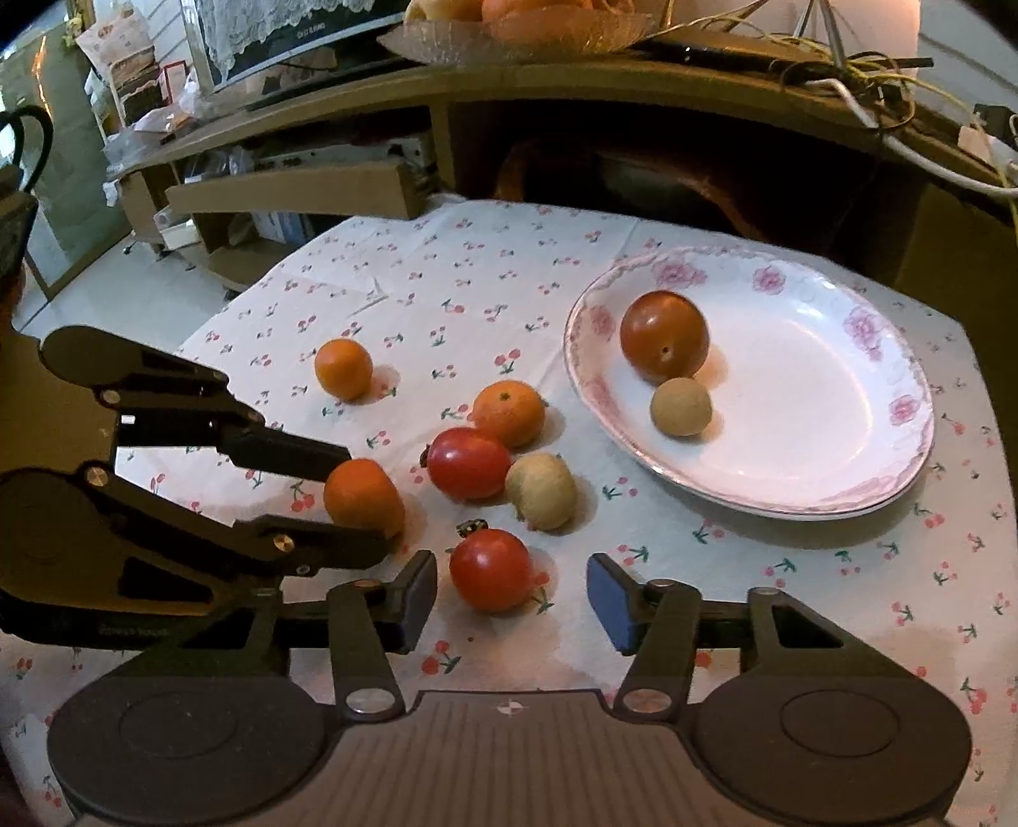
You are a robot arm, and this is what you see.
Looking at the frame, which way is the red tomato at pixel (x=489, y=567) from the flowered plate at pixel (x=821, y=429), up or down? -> Down.
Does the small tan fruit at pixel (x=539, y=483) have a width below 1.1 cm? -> No.
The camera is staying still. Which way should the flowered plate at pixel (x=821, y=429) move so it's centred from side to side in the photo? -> Left.
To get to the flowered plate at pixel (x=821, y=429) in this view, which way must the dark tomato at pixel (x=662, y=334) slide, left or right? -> Right.
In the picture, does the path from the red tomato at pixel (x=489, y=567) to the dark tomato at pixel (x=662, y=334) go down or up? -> Up.
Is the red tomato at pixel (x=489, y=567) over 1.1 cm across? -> Yes.
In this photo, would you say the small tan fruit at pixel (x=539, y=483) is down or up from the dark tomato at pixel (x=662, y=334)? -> Down.
